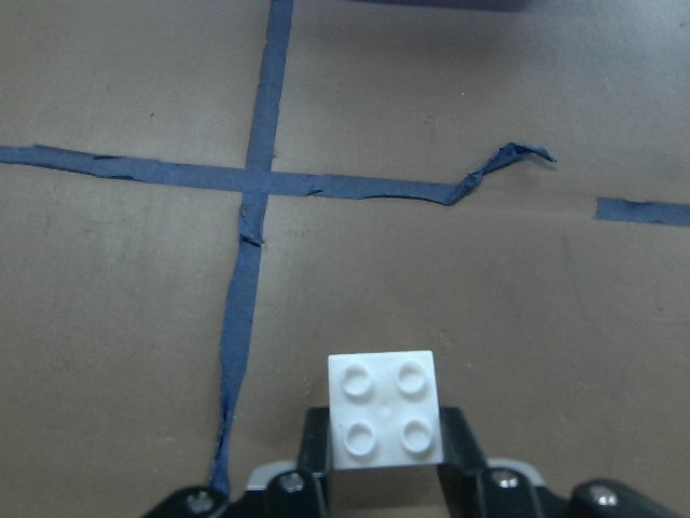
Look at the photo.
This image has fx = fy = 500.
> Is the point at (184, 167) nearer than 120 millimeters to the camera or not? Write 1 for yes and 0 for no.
0
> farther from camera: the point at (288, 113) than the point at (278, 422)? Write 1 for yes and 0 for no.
1
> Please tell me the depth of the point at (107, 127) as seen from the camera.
The camera is 200 millimeters from the point at (107, 127).
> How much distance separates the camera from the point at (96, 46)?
Somewhere near 215 millimeters.
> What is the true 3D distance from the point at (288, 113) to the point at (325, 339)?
About 96 millimeters, straight-line.
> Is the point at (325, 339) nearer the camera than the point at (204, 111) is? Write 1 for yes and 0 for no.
1
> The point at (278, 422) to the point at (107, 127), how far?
They're about 134 millimeters apart.
